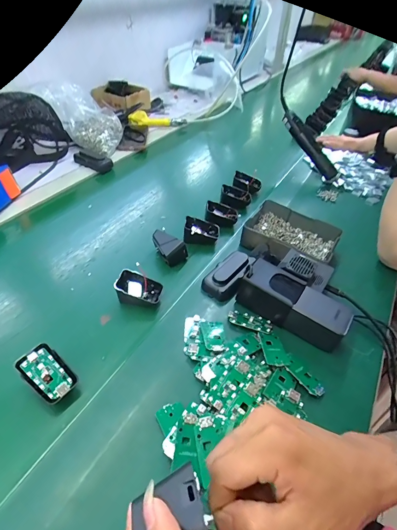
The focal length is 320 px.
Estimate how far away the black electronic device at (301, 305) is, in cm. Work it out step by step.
Edge pixels: (244, 276), (347, 333)
Actual span: about 17.3 cm
Span in pixels = sqrt((347 - 244)^2 + (333 - 276)^2) = 118 px
Distance from the camera = focal length * actual span / span in pixels = 320 * 17.3 / 118 = 46.9 cm
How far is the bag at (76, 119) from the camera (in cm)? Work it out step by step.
Edge pixels: (35, 84), (114, 153)
Actual span: about 29.0 cm
Span in pixels = sqrt((114 - 35)^2 + (153 - 84)^2) = 105 px
Distance from the camera = focal length * actual span / span in pixels = 320 * 29.0 / 105 = 88.4 cm
